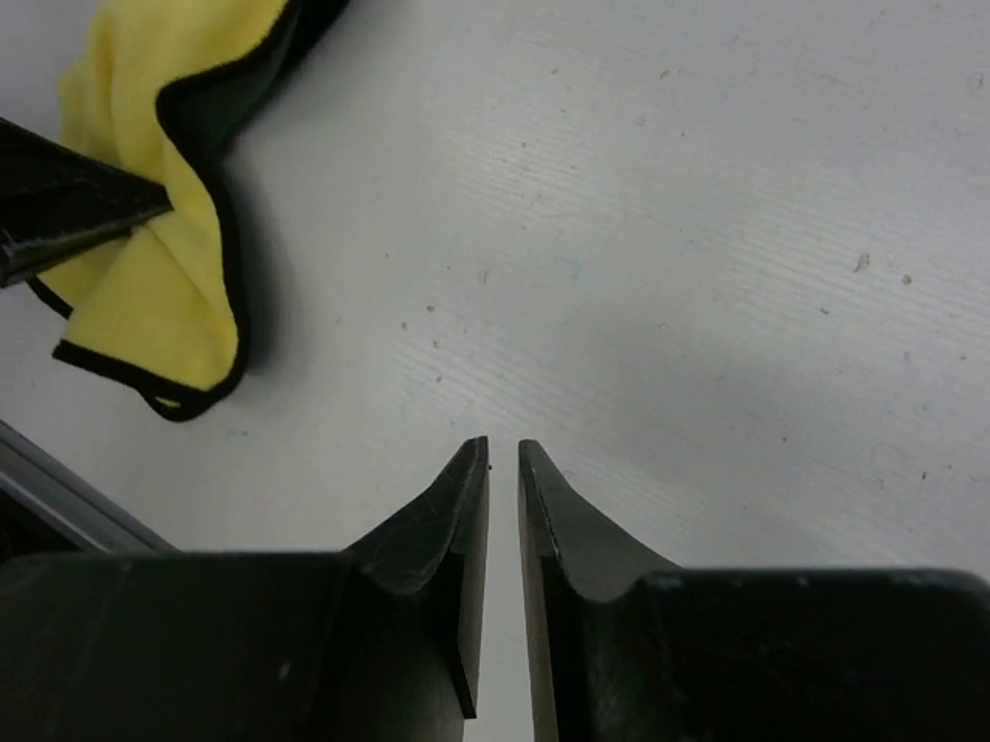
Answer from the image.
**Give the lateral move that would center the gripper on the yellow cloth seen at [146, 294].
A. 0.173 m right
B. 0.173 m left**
B

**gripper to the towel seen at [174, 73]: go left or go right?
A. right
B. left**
B

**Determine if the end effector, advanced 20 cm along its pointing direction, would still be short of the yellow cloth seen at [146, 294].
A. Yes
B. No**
B

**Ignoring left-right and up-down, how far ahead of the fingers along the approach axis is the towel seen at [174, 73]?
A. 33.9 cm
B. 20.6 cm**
B

